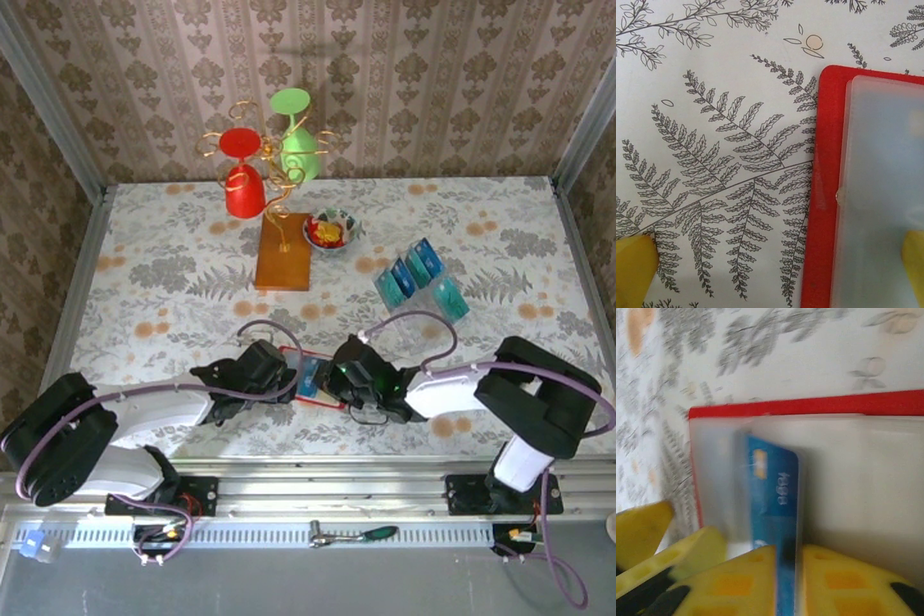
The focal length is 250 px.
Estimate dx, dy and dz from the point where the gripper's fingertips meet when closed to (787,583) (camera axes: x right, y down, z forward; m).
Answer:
(0.000, 0.013, 0.006)

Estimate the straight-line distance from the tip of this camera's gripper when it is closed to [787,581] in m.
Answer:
0.01

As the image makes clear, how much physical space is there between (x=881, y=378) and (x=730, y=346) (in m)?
0.08

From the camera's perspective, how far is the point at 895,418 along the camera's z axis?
2.73 inches

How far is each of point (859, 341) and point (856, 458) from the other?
0.117 feet

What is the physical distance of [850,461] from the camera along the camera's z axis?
79mm

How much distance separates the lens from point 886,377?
7.0 cm

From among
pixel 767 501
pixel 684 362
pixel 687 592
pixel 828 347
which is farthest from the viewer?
pixel 684 362

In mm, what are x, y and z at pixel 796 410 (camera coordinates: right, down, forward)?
(10, -20, 97)

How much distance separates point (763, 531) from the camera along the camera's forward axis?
0.11m

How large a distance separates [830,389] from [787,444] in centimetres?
2.6

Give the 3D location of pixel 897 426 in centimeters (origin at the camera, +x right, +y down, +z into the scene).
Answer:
(3.6, -1.0, 6.9)

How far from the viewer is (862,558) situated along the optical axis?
3.18 inches

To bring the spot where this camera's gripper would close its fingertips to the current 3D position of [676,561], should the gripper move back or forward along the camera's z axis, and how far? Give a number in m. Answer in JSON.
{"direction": "forward", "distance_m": 0.019}

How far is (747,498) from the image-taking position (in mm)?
122

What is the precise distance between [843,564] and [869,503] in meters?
0.02

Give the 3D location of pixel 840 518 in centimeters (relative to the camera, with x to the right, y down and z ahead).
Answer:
(2.4, 1.9, 8.4)

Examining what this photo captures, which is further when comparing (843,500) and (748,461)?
(748,461)

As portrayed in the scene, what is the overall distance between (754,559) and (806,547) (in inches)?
0.73

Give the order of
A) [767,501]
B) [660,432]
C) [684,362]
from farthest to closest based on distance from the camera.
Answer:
[660,432] → [684,362] → [767,501]

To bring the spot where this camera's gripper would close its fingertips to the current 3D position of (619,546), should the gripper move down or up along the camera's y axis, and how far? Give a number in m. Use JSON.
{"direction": "down", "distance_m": 0.029}

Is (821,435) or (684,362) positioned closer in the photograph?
(821,435)

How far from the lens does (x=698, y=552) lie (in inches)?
4.72

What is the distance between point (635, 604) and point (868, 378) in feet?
0.37

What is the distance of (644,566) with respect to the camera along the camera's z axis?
11.5cm

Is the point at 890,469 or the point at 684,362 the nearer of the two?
the point at 890,469

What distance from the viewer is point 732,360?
0.12 meters
